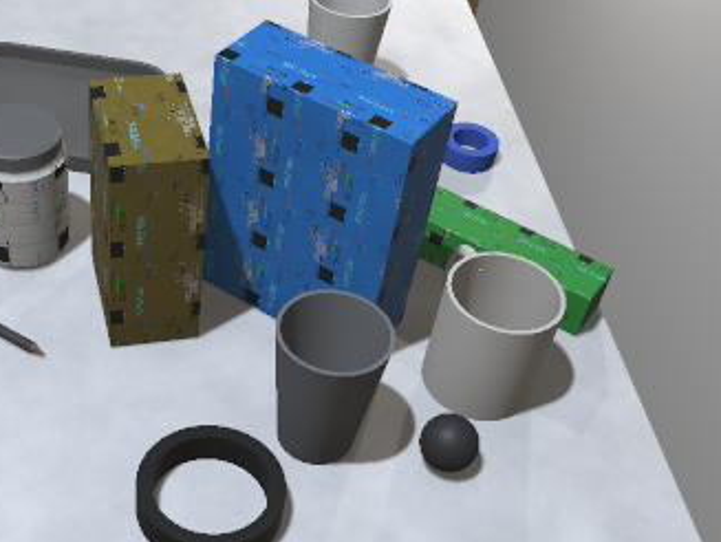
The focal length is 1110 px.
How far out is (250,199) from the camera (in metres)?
0.783

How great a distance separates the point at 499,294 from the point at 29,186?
348 millimetres

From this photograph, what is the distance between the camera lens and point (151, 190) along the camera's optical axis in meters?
0.706

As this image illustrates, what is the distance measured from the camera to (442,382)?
0.790 metres

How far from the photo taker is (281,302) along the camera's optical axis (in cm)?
82.5

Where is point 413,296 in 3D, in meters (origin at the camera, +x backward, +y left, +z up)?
(-0.882, -0.040, -0.021)

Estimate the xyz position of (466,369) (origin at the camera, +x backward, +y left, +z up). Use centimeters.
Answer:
(-76.8, -7.1, -6.7)

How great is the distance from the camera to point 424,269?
90.7 centimetres

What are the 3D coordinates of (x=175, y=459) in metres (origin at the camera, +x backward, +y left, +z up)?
(-0.716, 0.121, -0.124)

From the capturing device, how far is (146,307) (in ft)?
2.542

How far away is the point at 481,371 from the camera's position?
76.4cm

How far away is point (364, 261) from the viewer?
2.486ft

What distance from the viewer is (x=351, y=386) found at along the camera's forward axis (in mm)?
679
